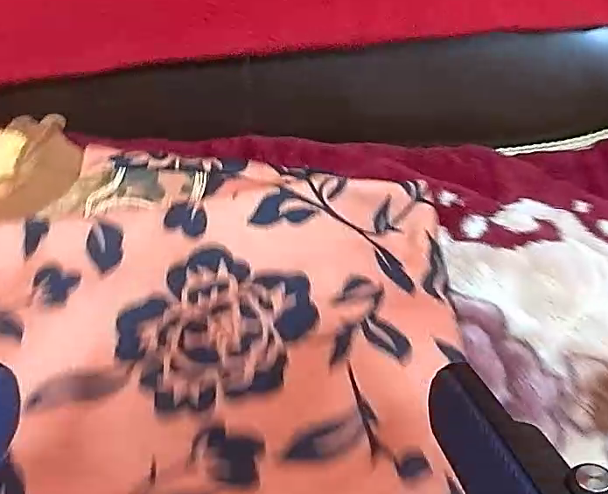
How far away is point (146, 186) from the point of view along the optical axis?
23.9 cm

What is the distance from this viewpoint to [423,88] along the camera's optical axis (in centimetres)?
35.0

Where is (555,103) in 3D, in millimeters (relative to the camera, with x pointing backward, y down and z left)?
(-353, -99, -187)

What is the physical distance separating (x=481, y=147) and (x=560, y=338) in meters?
0.155

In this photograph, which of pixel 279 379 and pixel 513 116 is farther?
pixel 513 116

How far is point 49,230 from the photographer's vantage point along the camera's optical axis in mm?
213

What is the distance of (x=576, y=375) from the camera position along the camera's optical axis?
20.1 cm

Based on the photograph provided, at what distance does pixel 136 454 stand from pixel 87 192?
0.131m

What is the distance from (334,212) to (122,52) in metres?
0.204

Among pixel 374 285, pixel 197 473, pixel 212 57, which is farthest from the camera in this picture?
pixel 212 57

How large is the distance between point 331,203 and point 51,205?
127 mm

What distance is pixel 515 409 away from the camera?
192 millimetres

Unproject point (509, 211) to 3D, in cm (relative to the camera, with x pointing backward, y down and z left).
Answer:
(-28.4, -1.8, -11.5)

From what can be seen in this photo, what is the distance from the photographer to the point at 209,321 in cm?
18.9

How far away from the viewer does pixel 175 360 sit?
17.6 centimetres

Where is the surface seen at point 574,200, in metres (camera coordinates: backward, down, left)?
(-0.299, -0.025, -0.166)

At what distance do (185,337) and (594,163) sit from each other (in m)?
0.297

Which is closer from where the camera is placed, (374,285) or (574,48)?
(374,285)

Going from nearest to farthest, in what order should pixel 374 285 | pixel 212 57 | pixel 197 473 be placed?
pixel 197 473 < pixel 374 285 < pixel 212 57

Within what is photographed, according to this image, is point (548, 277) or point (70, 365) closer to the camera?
point (70, 365)

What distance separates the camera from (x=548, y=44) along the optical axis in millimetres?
344

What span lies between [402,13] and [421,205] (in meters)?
0.164

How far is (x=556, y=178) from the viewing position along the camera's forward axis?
1.040ft
